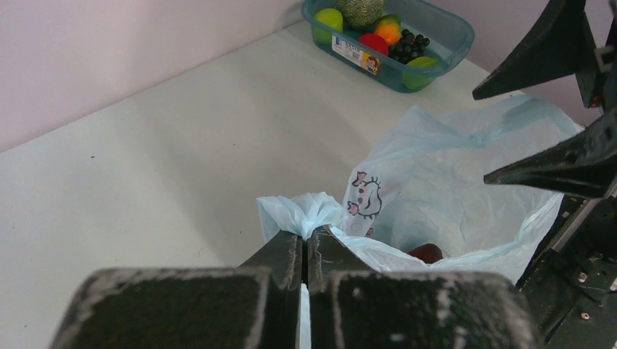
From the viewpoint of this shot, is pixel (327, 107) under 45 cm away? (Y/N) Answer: N.
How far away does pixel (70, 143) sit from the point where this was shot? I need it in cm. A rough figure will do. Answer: 58 cm.
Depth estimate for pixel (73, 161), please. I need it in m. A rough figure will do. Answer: 0.56 m.
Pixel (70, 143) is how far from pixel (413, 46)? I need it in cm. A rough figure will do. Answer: 73 cm.
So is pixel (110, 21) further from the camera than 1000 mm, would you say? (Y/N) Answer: N.
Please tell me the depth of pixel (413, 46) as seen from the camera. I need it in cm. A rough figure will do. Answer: 71 cm.
